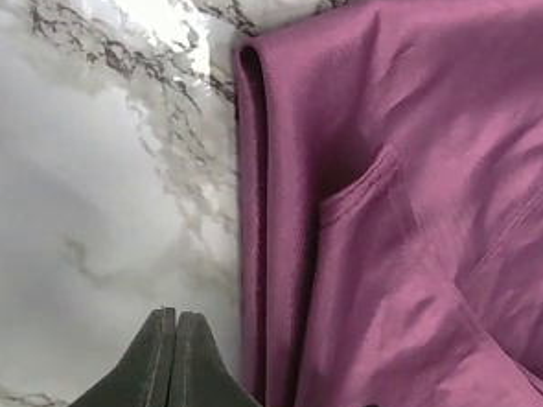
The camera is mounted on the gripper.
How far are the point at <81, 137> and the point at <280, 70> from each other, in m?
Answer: Around 0.053 m.
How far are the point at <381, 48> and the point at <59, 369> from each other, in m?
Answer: Around 0.129 m.
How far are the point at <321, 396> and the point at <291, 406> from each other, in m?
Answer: Around 0.013 m.
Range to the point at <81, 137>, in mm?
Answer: Around 171 mm.
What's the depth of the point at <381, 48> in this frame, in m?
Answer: Around 0.204 m.
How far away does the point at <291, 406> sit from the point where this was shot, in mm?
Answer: Around 264 mm.
